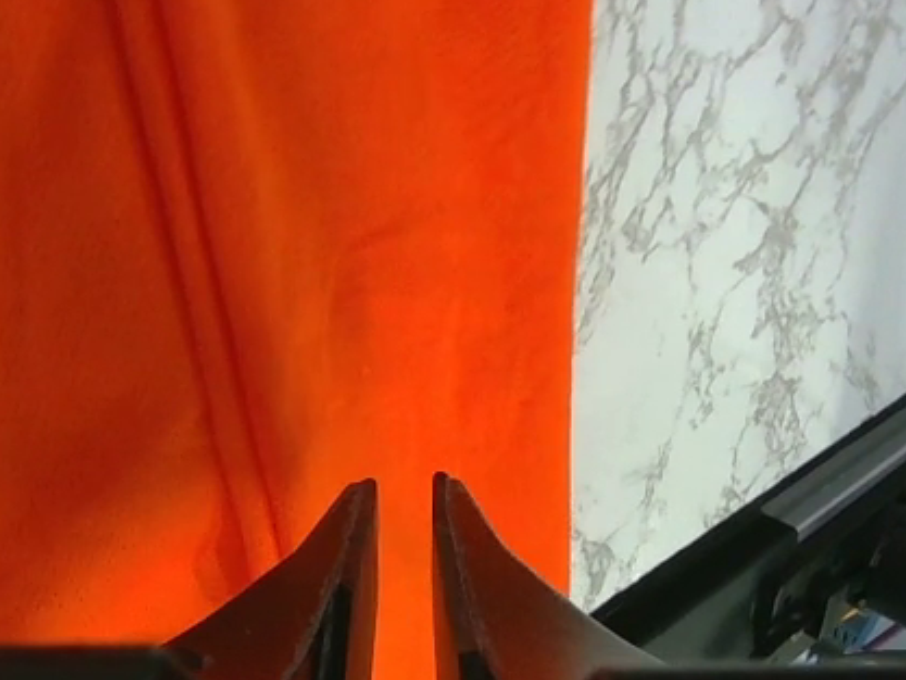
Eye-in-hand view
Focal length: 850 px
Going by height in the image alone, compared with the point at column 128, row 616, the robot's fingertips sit higher.
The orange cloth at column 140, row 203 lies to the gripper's left.
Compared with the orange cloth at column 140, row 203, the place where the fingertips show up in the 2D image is lower.
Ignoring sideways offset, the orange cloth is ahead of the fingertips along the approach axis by 1.4 inches.
